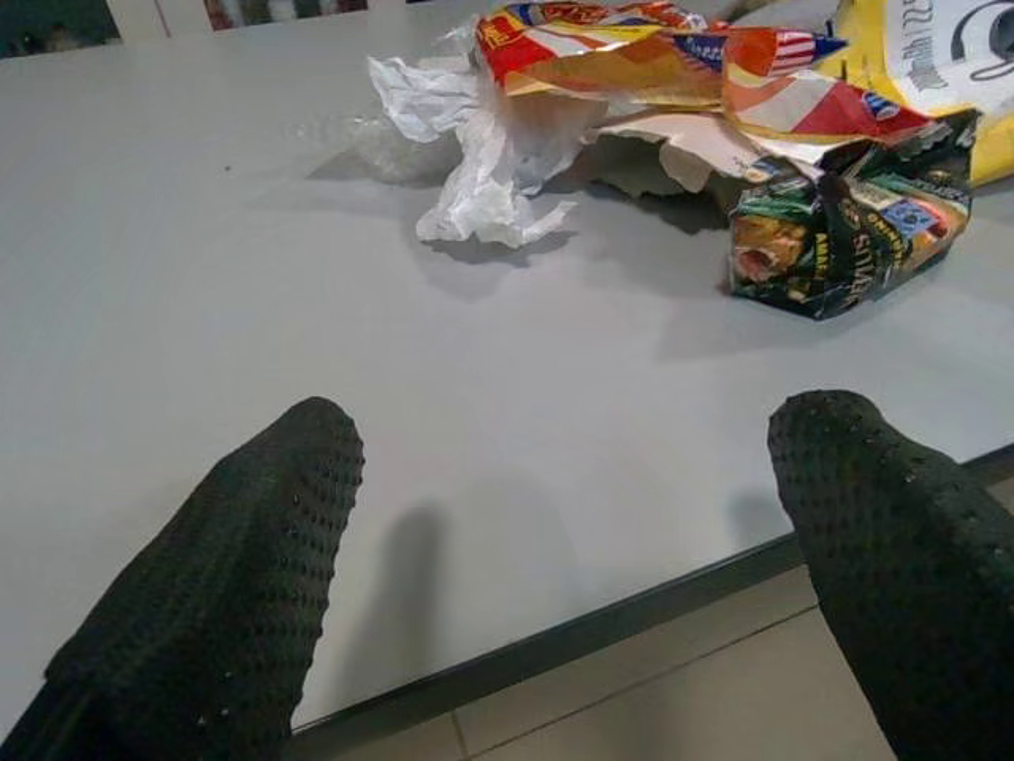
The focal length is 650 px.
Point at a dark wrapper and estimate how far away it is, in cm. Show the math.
Pixel: (821, 244)
Endpoints: (839, 150), (880, 293)
Apparent size = √((880 - 839)² + (293 - 150)²) = 149 px
True size ≈ 4.4 cm
Distance from the camera = focal length × true size / apparent size = 650 × 4.4 / 149 = 19.2 cm
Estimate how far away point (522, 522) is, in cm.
14.7
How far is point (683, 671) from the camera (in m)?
0.805
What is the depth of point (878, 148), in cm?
18.7
